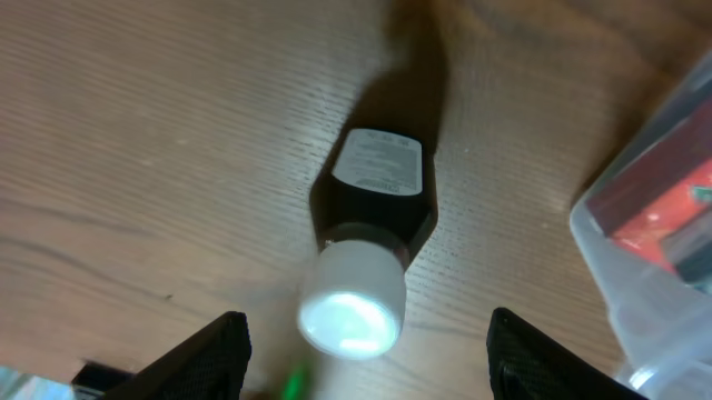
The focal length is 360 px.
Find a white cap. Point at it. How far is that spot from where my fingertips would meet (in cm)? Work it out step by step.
Where the fingertips would meet: pixel (355, 328), depth ≈ 9.5 cm
White cap: pixel (352, 307), depth ≈ 9.3 cm
Ahead = object depth - fingertip depth = 9.3 - 9.5 = -0.2 cm
Right of the fingertips ≈ -0.1 cm
Down from the fingertips ≈ -0.6 cm
Distance = √(ahead² + right² + down²) = √((-0.2)² + (-0.1)² + (-0.6)²) = 0.6 cm
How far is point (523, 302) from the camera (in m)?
0.232
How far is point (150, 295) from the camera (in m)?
0.284
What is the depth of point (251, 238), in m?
0.237
